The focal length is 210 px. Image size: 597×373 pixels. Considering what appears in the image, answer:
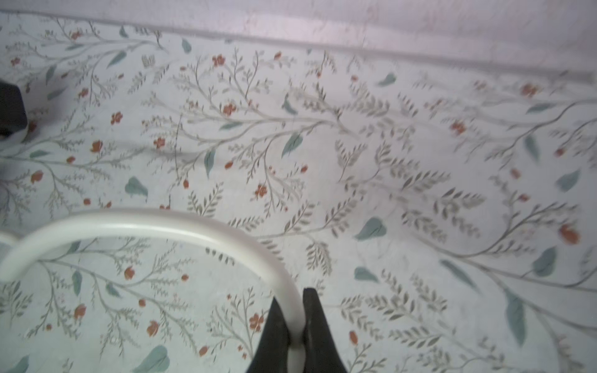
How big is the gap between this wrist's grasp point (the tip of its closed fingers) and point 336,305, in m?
0.113

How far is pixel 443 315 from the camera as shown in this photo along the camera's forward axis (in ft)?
0.589

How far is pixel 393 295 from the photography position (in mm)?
187

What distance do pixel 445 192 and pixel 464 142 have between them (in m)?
0.060

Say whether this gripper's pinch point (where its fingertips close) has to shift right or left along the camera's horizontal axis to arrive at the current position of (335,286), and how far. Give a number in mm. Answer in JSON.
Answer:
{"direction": "right", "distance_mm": 36}

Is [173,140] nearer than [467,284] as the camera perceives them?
No

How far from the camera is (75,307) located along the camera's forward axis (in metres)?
0.205

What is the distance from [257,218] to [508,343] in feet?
0.776

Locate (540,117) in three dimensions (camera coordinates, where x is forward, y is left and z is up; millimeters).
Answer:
(224, -264, 65)

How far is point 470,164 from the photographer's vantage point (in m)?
0.216

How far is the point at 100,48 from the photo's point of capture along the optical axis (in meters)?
0.307

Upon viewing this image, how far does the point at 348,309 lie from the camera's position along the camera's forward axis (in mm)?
187

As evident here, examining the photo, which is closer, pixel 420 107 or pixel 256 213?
pixel 256 213

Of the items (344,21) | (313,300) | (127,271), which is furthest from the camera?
(344,21)

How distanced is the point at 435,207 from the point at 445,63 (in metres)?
0.178

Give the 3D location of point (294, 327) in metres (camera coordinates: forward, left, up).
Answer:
(0.074, 0.001, -0.048)

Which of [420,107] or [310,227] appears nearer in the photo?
[310,227]

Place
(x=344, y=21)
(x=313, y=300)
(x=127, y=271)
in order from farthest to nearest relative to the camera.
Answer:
(x=344, y=21), (x=127, y=271), (x=313, y=300)

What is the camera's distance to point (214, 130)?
25.2cm

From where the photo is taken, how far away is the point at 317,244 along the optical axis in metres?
0.205

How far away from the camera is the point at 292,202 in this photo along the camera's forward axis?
0.219 m

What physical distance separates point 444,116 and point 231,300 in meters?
0.289

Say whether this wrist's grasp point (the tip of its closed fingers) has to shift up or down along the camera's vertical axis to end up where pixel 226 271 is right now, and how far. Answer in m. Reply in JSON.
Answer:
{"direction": "down", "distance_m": 0.031}

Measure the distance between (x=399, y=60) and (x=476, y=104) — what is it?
0.099 m

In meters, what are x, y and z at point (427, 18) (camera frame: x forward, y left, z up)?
(0.264, -0.167, 0.194)

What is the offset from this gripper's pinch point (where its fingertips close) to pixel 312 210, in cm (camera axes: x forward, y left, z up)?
(12.0, -1.7, 2.4)
